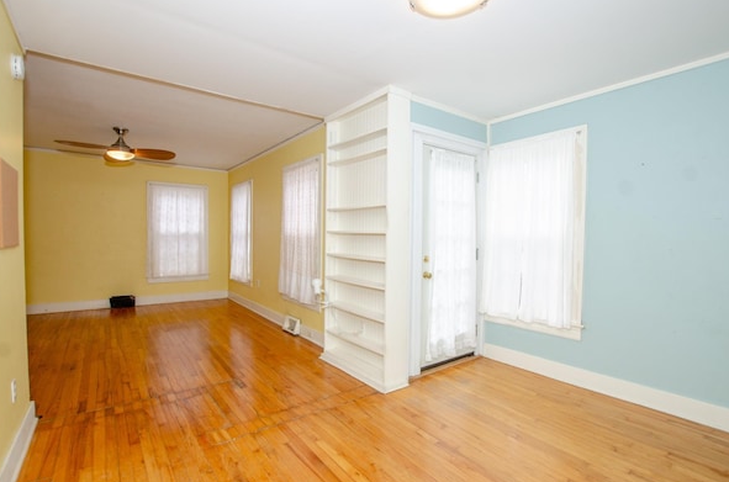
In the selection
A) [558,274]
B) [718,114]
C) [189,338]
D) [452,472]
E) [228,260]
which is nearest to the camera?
[452,472]

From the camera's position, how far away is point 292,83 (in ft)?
10.00

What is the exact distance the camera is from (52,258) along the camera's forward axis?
18.5ft

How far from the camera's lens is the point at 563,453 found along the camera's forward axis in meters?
2.21

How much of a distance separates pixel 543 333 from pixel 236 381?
2997 mm

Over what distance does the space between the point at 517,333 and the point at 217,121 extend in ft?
13.8

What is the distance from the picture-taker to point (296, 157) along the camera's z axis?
4.79m

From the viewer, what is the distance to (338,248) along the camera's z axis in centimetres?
400

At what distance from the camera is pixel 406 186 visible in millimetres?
3212

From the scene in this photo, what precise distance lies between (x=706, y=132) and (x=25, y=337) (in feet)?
16.7

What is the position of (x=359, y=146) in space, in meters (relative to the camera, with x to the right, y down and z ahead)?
(-0.06, -1.01, 3.69)

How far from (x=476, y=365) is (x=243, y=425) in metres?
2.41

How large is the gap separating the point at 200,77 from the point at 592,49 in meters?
3.02

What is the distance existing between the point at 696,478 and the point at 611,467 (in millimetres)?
427

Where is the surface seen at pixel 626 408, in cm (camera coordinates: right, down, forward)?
(208, 134, 279)

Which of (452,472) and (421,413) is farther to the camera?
(421,413)

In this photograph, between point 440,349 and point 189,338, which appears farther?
point 189,338

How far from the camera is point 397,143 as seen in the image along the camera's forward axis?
3145 mm

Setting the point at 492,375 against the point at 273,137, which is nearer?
the point at 492,375

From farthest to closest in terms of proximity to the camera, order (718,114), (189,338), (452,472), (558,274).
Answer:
(189,338), (558,274), (718,114), (452,472)

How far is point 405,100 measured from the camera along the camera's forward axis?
319 centimetres

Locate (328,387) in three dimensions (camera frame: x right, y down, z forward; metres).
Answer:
(-0.33, 1.33, 3.10)

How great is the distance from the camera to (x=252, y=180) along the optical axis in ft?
20.1
